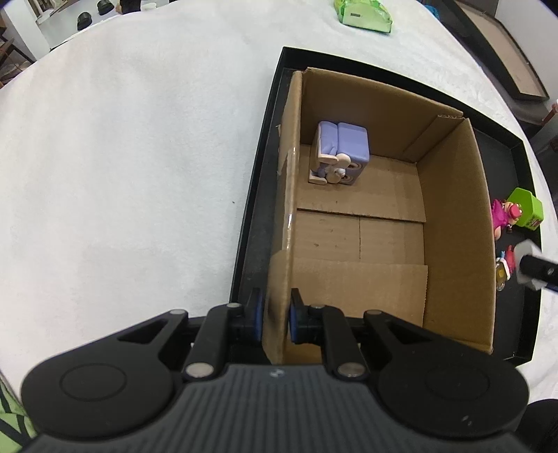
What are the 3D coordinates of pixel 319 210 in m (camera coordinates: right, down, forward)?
(0.040, -0.019, 0.231)

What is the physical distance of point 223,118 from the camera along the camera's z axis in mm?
267

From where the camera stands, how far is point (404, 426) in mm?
38

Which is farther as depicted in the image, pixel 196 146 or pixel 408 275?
pixel 196 146

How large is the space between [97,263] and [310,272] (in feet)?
0.690

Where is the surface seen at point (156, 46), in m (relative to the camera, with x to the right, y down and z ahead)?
(-0.188, -0.295, 0.301)

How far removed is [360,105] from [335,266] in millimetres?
137

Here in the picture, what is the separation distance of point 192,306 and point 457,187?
0.255 metres

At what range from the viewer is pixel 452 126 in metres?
0.174

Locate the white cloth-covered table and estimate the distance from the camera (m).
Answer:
[121,157], 0.249 m

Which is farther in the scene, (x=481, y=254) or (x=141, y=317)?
(x=141, y=317)

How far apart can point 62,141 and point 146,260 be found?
0.234 meters

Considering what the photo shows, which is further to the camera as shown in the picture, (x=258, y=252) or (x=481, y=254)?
(x=258, y=252)

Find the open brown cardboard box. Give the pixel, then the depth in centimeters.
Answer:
[453, 223], 18.7 centimeters

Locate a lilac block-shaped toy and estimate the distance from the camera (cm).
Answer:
(340, 153), 19.9 cm

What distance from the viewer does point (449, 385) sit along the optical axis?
4.6 centimetres

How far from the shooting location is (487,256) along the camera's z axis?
5.66 inches

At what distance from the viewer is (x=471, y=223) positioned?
163mm

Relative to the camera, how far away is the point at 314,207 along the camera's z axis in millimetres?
230

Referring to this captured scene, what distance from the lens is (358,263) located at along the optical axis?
219mm
